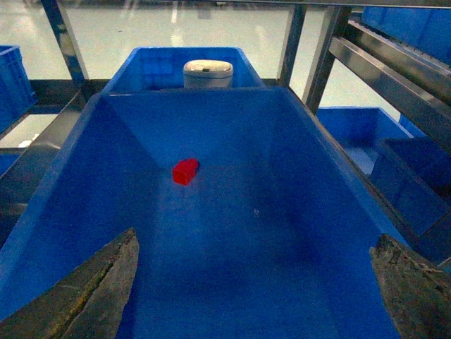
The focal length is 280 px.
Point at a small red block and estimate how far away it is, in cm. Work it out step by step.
Pixel: (184, 171)
Edges: (175, 182), (194, 159)
Size in the image = √((194 − 175)² + (182 − 159)²) = 30 px
Real size ≈ 6.3 cm
Depth = focal length × real size / size in the image = 280 × 6.3 / 30 = 58.8 cm
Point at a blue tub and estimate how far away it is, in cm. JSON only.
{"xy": [254, 252], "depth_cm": 44.8}
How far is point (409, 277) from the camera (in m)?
0.081
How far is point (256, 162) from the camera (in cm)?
63.3
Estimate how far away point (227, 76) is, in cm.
76.6
